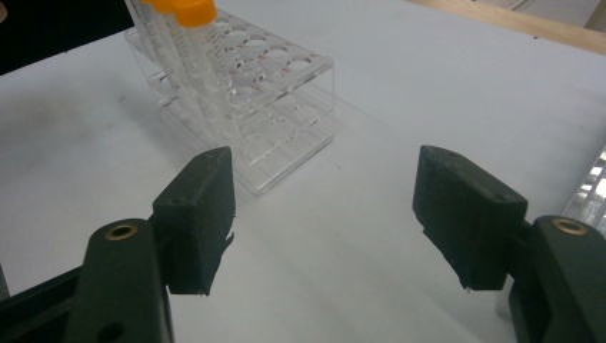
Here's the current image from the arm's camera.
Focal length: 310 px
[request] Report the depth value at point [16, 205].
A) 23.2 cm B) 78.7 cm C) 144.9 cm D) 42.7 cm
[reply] A)
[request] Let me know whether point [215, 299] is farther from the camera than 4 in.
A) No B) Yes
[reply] B)
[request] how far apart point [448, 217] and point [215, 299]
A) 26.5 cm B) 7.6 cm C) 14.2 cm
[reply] C)
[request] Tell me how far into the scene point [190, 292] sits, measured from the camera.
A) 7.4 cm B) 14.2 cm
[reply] A)
